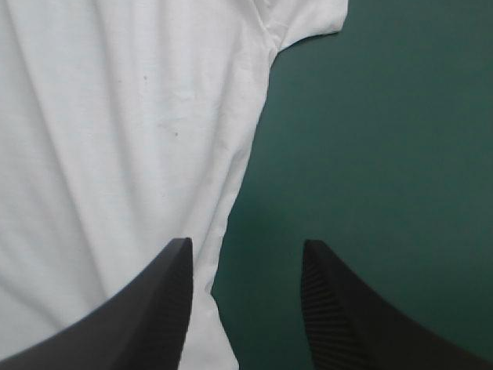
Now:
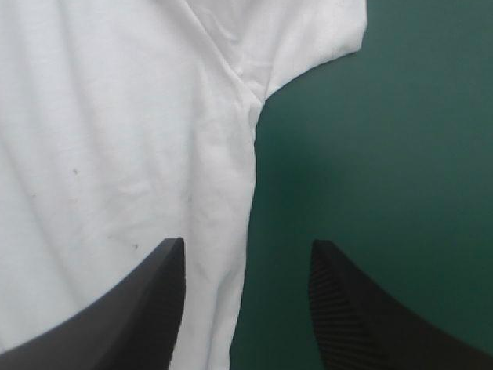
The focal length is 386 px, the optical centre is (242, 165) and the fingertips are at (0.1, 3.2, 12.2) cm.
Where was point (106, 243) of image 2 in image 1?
[156, 129]
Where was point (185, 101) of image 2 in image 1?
[228, 44]
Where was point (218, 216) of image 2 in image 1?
[240, 112]
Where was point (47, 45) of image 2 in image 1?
out of view
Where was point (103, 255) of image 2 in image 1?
[153, 136]
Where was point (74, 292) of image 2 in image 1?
[126, 158]
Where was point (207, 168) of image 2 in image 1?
[237, 82]
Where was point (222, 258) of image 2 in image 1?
[238, 139]
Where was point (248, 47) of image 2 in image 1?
[276, 13]
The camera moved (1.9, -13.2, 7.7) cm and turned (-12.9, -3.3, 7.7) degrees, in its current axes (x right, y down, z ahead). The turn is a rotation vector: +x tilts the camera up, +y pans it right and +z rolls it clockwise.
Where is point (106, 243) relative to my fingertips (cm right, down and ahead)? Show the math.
In image 1: (156, 129)
Lens distortion: small
With the camera's turn undone = (156, 129) rotated by (12.9, 3.3, -7.7) degrees = (166, 50)
Shift in y = 50 − 243 = -193 px
Pixels from centre = 50 − 165 = -115 px
Depth = (focal length × move down − pixels from centre × move ahead) ÷ shift = (386 × (-13.2) − (-115) × 7.7) ÷ (-193) = (-5095.2 − (-885.5)) ÷ (-193) = -4209.7 ÷ (-193) = 21.8 cm
Right of the camera = (x − centre x) × depth ÷ focal length = (106 − 242) × 21.8 ÷ 386 = -7.7 cm
Down from the camera = (y − centre y) × depth ÷ focal length = (243 − 165) × 21.8 ÷ 386 = 4.4 cm
From the fingertips = (right, down, depth) − fingertips = (-7.7, 4.4, 21.8) − (0.1, 3.2, 12.2) = (-7.8, 1.2, 9.6) cm
Between the fingers? no
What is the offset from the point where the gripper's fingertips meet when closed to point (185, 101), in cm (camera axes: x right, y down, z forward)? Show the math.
In image 1: (228, 44)
Lens distortion: small
With the camera's turn undone = (228, 44) rotated by (12.9, 3.3, -7.7) degrees = (226, -58)
Shift in y = -58 − 101 = -159 px
Pixels from centre = -58 − 165 = -223 px
Depth = (focal length × move down − pixels from centre × move ahead) ÷ shift = (386 × (-13.2) − (-223) × 7.7) ÷ (-159) = (-5095.2 − (-1717.1)) ÷ (-159) = -3378.1 ÷ (-159) = 21.2 cm
Right of the camera = (x − centre x) × depth ÷ focal length = (185 − 242) × 21.2 ÷ 386 = -3.1 cm
Down from the camera = (y − centre y) × depth ÷ focal length = (101 − 165) × 21.2 ÷ 386 = -3.5 cm
From the fingertips = (right, down, depth) − fingertips = (-3.1, -3.5, 21.2) − (0.1, 3.2, 12.2) = (-3.2, -6.7, 9.0) cm
Between the fingers? no
